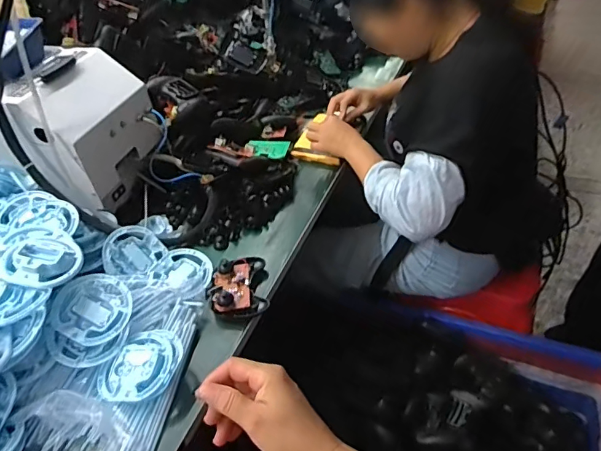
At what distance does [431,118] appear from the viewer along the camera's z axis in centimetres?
75.5

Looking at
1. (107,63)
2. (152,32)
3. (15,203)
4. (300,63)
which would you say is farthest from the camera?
(300,63)

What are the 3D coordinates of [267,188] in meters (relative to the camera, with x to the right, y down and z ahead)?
(-0.064, -0.072, 0.933)

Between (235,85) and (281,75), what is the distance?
0.606ft

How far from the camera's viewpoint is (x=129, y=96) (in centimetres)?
88.7

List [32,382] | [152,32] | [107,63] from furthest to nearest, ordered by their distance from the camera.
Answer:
[152,32] > [107,63] > [32,382]

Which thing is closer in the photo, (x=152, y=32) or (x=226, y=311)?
(x=226, y=311)

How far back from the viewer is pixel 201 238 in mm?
876

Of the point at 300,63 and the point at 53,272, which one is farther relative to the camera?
the point at 300,63

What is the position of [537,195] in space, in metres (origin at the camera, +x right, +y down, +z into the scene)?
(0.506, -0.065, 1.019)

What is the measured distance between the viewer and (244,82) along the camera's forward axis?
1.14 meters

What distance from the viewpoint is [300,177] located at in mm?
1011

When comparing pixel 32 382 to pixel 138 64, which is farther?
pixel 138 64

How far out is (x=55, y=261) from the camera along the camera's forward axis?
2.190ft

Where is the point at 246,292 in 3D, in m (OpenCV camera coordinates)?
(-0.085, 0.106, 0.757)

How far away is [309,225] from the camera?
0.90 metres

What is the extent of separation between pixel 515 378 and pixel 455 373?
0.518ft

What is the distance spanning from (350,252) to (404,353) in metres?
0.25

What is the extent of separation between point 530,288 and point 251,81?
803 mm

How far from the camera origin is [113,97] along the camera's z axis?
86.7 cm

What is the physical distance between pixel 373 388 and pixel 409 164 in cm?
45.0

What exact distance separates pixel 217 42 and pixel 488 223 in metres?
0.79

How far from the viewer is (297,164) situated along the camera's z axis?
1.03 meters
